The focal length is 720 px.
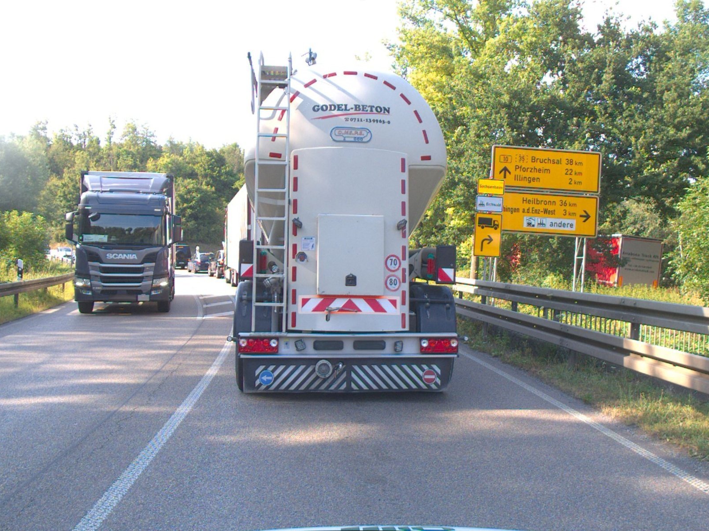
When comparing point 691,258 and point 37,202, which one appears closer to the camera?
point 691,258

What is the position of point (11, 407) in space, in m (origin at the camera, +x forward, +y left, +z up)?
(7.33, 3.50, -1.38)

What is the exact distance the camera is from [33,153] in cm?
4834

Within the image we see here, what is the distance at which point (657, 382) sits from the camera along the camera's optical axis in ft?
28.6

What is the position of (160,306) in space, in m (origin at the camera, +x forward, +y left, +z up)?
(22.38, 6.07, -1.23)

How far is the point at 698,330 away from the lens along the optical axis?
841 centimetres

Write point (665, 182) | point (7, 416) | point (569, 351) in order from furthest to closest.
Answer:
point (665, 182), point (569, 351), point (7, 416)

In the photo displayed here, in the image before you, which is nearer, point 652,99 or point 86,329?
point 86,329

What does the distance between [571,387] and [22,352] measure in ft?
27.9

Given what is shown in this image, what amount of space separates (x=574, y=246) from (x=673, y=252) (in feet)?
24.2

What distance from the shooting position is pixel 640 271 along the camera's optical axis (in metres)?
41.3

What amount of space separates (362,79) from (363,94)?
0.72ft

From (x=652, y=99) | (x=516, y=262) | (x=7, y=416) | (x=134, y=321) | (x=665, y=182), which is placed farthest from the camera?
(x=516, y=262)

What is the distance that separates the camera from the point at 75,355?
11.3 meters

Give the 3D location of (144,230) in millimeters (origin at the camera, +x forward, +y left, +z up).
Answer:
(21200, 6205, 988)

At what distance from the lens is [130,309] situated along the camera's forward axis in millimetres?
21027

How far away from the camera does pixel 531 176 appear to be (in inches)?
697

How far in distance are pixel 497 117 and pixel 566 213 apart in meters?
6.40

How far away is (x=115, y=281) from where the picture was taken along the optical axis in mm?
19332

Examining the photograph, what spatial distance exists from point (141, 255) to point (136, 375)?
10688mm

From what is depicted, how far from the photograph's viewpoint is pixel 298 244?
7.88 m

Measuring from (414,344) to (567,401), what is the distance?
74.6 inches

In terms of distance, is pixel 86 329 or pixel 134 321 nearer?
pixel 86 329
